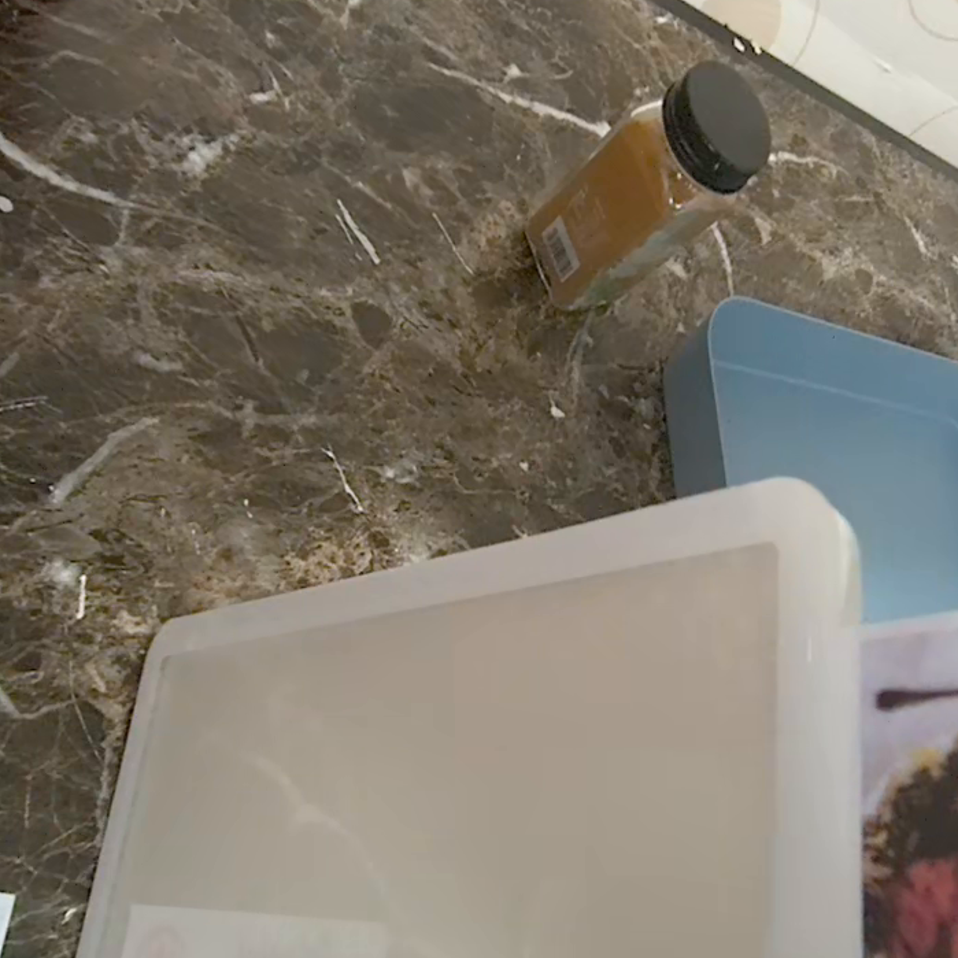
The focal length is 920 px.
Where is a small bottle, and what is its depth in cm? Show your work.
Position in the image: (683, 152)
Opposite edges: (539, 268), (759, 101)
Size in the image = sqrt((759 - 539)^2 + (268 - 101)^2) = 276 px
Real size: about 10.7 cm
Distance = focal length * real size / size in the image = 920 * 10.7 / 276 = 35.7 cm
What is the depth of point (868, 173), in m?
0.585
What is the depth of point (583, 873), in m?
0.155
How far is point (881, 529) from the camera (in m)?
0.504
